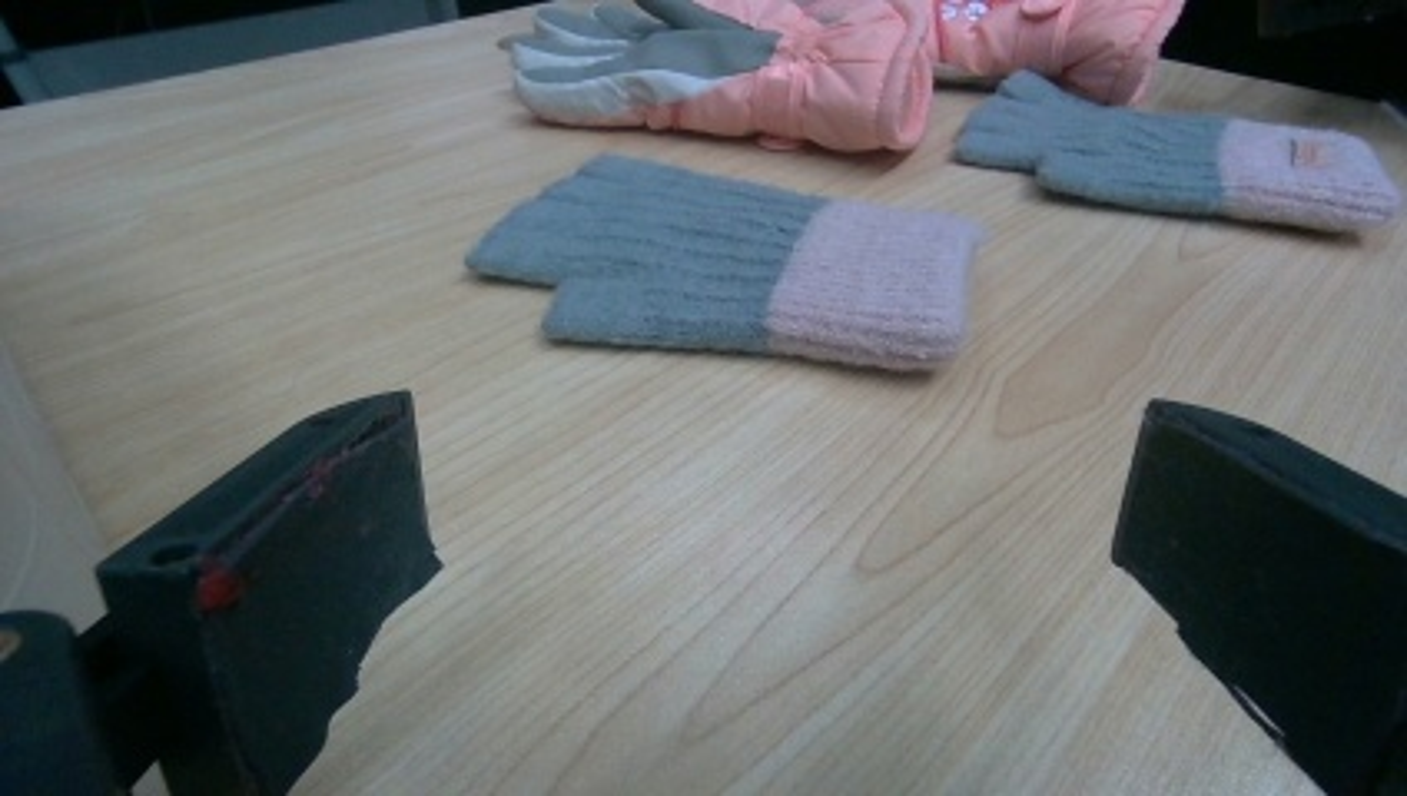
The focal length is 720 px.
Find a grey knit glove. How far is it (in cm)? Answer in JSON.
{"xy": [731, 276], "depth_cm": 22.4}
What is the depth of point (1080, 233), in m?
0.264
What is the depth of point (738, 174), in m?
0.304
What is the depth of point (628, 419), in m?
0.186
